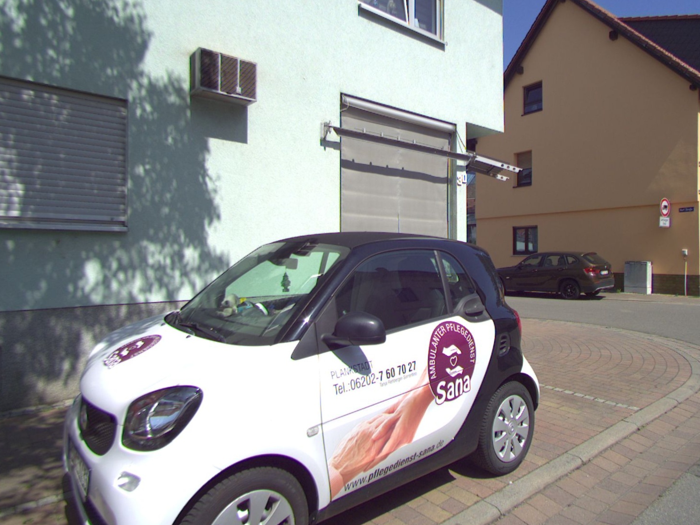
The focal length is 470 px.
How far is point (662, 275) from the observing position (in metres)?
15.5

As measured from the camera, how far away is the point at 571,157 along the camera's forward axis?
18098 millimetres

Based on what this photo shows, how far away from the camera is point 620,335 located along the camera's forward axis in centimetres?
777

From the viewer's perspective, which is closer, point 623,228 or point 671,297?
point 671,297

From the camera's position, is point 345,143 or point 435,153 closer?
point 345,143

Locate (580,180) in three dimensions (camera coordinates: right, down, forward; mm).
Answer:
(8965, -3049, 17769)

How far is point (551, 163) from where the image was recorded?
1884cm

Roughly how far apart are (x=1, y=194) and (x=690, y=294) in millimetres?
17230

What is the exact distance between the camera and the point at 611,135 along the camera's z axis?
16.8 meters

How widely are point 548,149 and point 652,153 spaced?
4108 mm

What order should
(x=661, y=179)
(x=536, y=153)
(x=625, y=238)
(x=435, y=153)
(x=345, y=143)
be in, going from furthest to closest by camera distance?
1. (x=536, y=153)
2. (x=625, y=238)
3. (x=661, y=179)
4. (x=435, y=153)
5. (x=345, y=143)

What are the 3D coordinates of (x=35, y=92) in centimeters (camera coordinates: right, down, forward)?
(-291, -152, 454)

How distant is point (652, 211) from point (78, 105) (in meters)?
17.1

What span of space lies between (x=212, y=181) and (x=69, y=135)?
1408mm

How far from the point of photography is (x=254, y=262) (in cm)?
326

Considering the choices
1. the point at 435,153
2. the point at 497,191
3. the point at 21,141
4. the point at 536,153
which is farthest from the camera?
the point at 497,191

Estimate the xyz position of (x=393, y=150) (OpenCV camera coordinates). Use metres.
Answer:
(0.69, -1.68, 7.29)

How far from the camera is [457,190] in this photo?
8.05 metres

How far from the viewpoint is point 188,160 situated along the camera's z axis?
532cm

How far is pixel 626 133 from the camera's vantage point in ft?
53.5

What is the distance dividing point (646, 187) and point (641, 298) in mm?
4124

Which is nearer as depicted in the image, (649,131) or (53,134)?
(53,134)

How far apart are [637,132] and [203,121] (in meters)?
16.1
